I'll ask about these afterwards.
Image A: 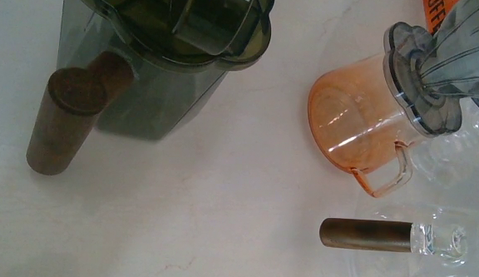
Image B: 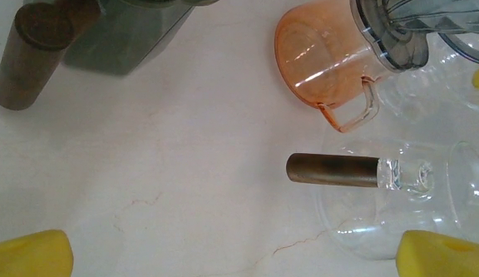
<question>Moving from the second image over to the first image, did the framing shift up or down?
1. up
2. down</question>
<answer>1. up</answer>
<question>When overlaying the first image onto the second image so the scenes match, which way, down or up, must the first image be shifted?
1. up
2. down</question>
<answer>1. up</answer>
